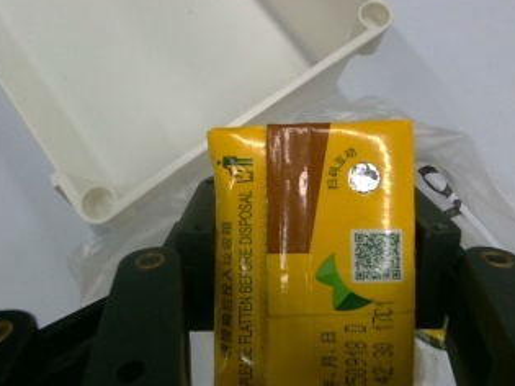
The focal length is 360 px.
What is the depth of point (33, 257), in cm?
24.1
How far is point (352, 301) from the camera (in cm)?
7.5
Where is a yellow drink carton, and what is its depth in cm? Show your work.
Location: (313, 254)
Opposite edges: (214, 257), (415, 252)
Size in pixels = √((415 − 214)² + (257 − 252)²) = 201 px
Actual size ≈ 4.3 cm
Distance from the camera = focal length × actual size ÷ size in pixels = 360 × 4.3 ÷ 201 = 7.7 cm
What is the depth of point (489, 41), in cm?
27.8
